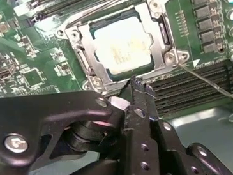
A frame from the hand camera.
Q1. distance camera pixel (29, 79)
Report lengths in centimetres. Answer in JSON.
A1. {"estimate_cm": 24.5}

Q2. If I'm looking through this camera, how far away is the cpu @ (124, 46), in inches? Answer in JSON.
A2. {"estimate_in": 8.5}

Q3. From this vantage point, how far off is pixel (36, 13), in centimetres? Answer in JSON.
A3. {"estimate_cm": 20.6}

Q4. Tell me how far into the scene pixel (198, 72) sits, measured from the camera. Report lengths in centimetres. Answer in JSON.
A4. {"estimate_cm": 22.9}

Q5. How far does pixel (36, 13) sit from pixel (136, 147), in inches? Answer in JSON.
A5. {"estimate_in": 6.3}

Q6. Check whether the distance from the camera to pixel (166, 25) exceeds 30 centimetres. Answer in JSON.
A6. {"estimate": false}

